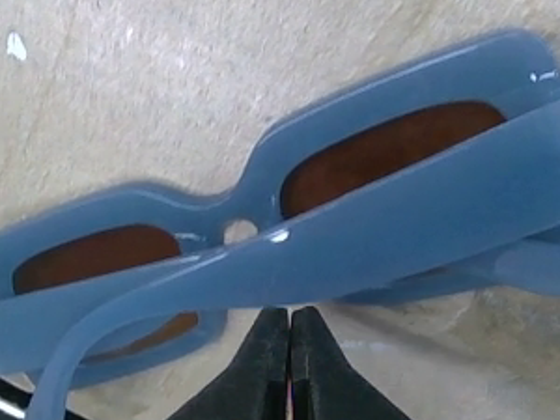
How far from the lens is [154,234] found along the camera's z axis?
0.535 feet

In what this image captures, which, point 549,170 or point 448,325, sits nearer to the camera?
point 549,170

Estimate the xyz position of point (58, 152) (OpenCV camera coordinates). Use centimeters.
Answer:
(-5.0, -1.3, 16.8)

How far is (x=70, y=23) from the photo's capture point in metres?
0.154

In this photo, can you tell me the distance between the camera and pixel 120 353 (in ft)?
0.588

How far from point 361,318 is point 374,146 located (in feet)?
0.133

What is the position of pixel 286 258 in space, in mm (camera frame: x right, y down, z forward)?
(1, 9, 132)

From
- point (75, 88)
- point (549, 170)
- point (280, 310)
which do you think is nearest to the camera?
point (549, 170)

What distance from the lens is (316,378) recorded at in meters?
0.102

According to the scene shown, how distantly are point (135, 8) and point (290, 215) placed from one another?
0.052 m

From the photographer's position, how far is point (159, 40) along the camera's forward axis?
0.149m

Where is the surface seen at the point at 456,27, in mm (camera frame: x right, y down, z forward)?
(31, -32, 129)

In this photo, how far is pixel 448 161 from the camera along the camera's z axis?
121 mm

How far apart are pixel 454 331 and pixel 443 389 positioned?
0.015m

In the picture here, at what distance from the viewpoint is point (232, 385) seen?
0.330 feet

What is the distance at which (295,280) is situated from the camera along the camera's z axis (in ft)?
0.438

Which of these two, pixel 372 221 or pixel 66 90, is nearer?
pixel 372 221

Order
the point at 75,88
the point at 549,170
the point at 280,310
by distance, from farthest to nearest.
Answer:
the point at 75,88 → the point at 280,310 → the point at 549,170

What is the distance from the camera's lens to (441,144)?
0.437 ft

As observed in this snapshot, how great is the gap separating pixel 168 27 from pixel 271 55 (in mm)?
22

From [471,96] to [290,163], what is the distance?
38 mm

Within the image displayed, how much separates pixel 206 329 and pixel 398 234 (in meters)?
0.063
